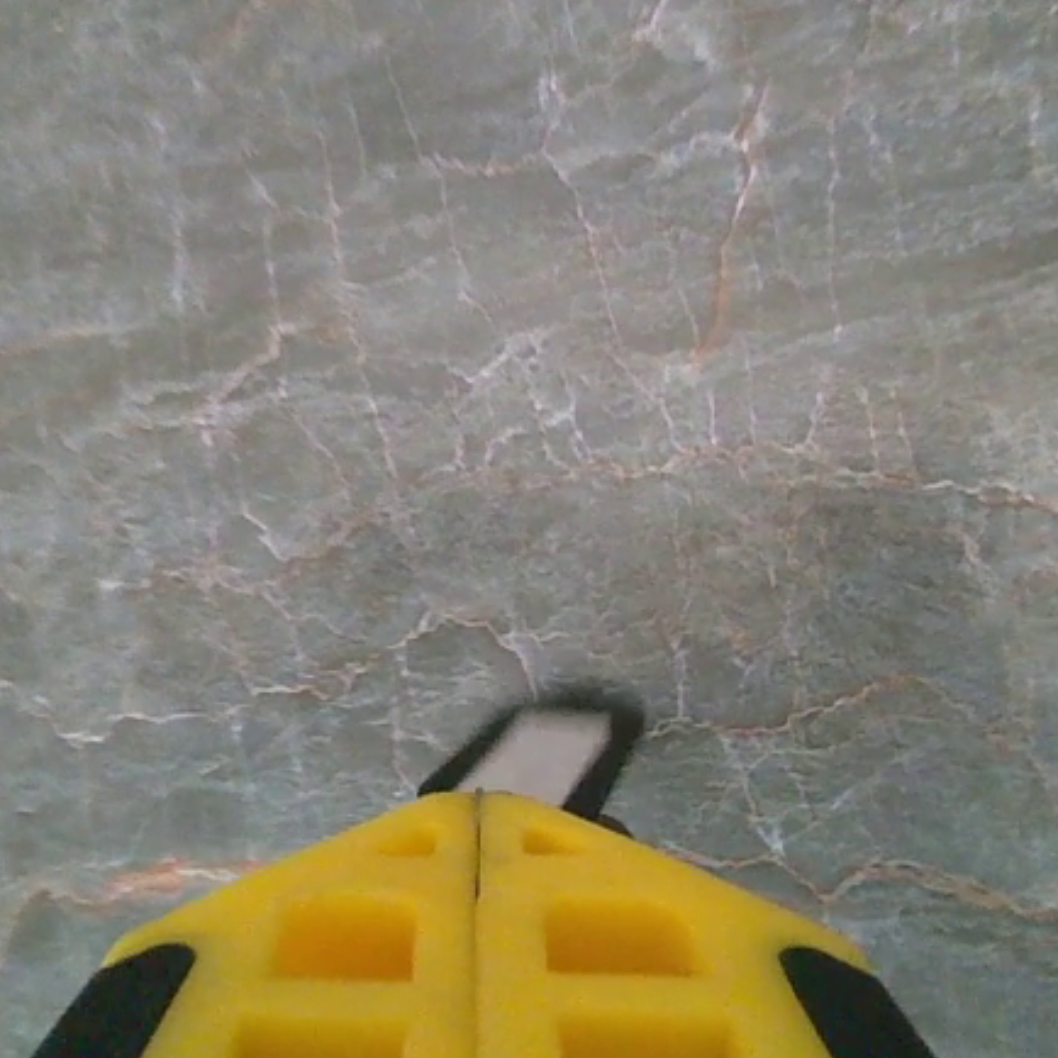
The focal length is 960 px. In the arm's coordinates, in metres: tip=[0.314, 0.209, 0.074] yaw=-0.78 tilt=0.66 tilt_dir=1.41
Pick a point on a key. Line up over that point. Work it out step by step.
Key: at (544, 756)
Going straight down, the gripper lands at: (641, 736)
Error right in the image ≈ -0.013 m
Error up in the image ≈ -0.003 m
Image right, in the arm's axes = (cos(yaw), sin(yaw)) = (cos(-0.78), sin(-0.78)) = (0.711, -0.703)
Image up, in the arm's axes = (-sin(yaw), cos(yaw)) = (0.703, 0.711)
Move = error right * image right + error up * image up = -0.013 * (0.711, -0.703) + (-0.003) * (0.703, 0.711) = (-0.011, 0.007) m
Target = tip + move = (0.314, 0.209) + (-0.011, 0.007) = (0.303, 0.216) m
Distance to move = sqrt((-0.011)^2 + 0.007^2) = 0.013 m
Already lined up (within 0.02 m)? 0.013 < 0.02, so yes
